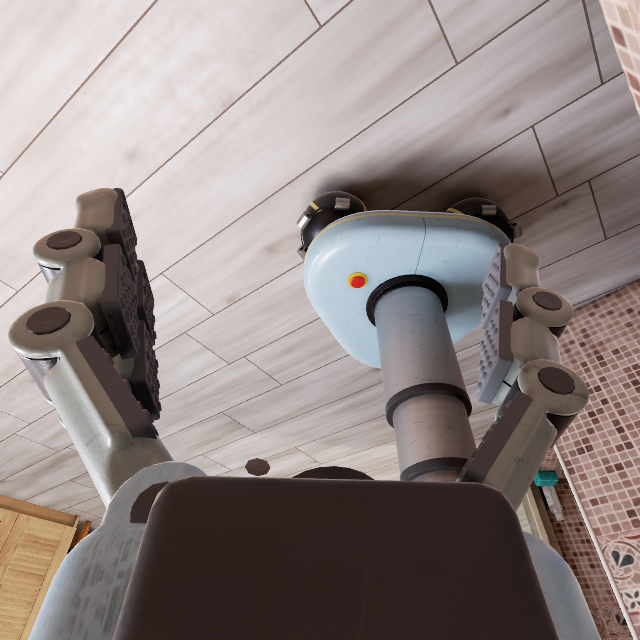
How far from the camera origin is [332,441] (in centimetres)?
203.7

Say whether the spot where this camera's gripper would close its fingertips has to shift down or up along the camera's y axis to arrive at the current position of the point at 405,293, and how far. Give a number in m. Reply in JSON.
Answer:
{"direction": "up", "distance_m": 0.038}

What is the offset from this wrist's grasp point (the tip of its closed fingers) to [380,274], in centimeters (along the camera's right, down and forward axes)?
(13.9, -8.2, 81.5)

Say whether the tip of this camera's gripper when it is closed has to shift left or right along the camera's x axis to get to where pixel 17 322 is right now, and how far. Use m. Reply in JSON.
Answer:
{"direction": "left", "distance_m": 0.058}

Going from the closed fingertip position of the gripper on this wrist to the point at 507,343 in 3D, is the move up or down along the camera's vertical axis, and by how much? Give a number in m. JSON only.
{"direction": "down", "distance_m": 0.027}

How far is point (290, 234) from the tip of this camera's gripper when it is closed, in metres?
1.072

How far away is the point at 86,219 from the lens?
113mm

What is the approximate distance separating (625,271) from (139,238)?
144.9cm

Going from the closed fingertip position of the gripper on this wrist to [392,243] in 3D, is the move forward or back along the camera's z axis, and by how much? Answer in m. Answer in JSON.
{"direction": "forward", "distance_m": 0.754}

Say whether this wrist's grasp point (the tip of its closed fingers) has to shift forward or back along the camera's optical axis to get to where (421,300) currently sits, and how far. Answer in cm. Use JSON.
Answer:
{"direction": "forward", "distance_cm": 78.2}

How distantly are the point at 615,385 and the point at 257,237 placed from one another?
1.097 m

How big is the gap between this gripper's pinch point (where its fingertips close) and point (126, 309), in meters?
0.067

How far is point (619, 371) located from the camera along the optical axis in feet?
3.946

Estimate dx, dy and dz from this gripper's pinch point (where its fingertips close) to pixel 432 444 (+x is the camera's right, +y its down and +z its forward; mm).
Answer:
(188, 229, 556)

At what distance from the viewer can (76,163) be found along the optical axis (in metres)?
1.043

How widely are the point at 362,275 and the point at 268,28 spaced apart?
1.752 ft

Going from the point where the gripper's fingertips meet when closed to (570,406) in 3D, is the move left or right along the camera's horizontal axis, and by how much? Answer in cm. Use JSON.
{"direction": "right", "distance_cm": 5.5}

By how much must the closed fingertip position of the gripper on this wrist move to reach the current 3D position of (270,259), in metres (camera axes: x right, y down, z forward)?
(-0.147, -0.159, 1.109)

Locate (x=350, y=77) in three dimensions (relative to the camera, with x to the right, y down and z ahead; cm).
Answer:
(6.5, -52.1, 90.4)

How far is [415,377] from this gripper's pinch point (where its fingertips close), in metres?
0.680
